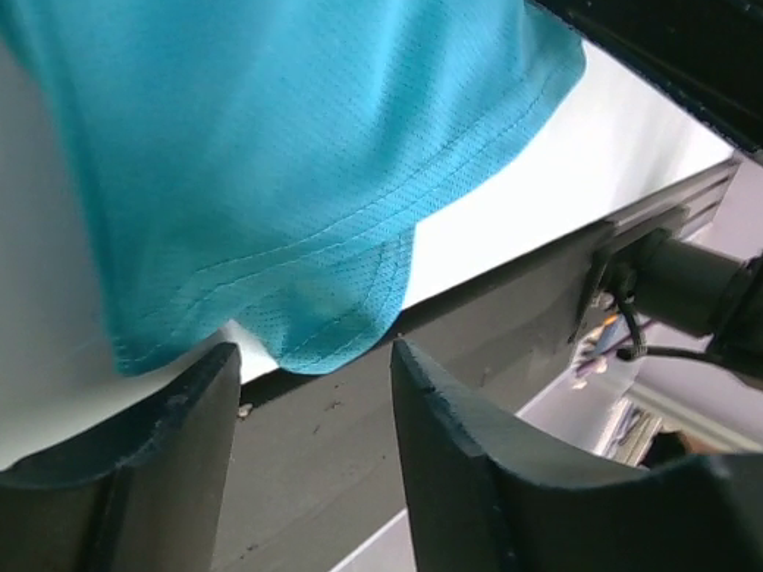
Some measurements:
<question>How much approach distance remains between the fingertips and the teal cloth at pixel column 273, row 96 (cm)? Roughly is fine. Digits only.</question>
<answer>2</answer>
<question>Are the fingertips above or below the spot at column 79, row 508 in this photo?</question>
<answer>above</answer>
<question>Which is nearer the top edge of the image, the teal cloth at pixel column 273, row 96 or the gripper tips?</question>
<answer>the teal cloth at pixel column 273, row 96</answer>
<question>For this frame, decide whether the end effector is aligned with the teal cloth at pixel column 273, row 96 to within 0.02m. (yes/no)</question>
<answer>no</answer>
